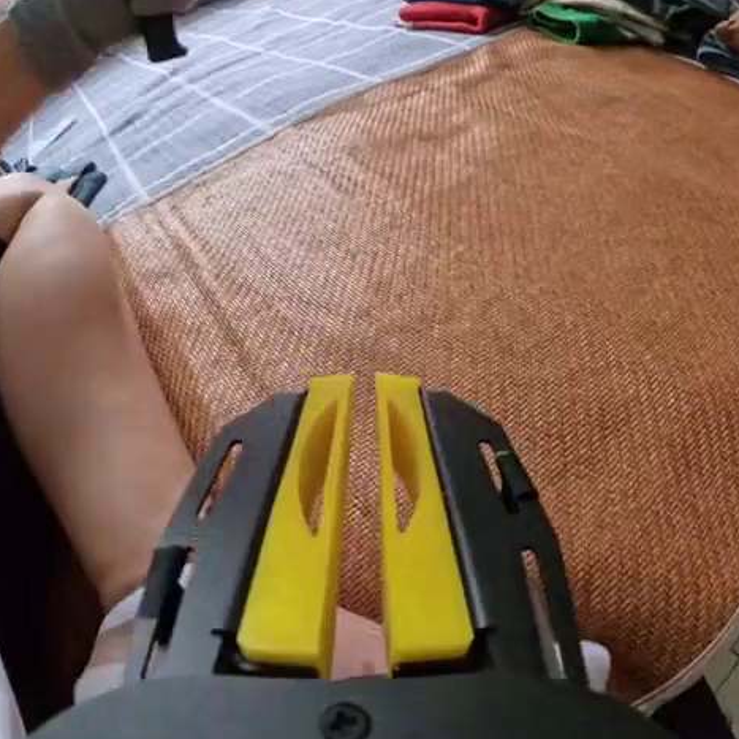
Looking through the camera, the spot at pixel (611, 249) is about 30.2 centimeters away.
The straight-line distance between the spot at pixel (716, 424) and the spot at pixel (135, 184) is 64.6 centimeters.
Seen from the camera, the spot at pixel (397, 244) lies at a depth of 34.2 centimeters.
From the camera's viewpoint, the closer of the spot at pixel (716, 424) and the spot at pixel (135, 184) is the spot at pixel (716, 424).
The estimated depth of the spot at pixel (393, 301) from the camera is 30.8 centimeters.
